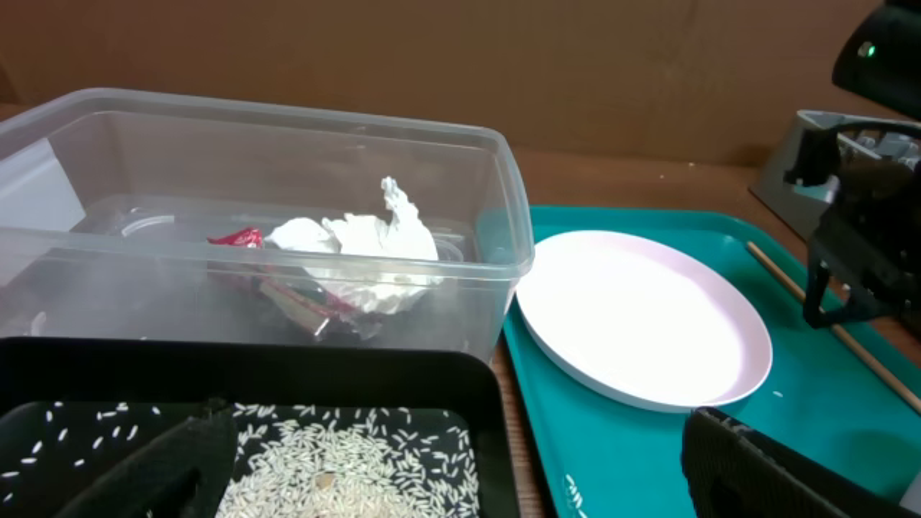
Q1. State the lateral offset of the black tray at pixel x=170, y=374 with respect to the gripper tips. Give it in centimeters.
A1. 15.5 to the left

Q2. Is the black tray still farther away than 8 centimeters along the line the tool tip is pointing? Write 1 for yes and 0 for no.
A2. 1

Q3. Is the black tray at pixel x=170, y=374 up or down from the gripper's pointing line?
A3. down

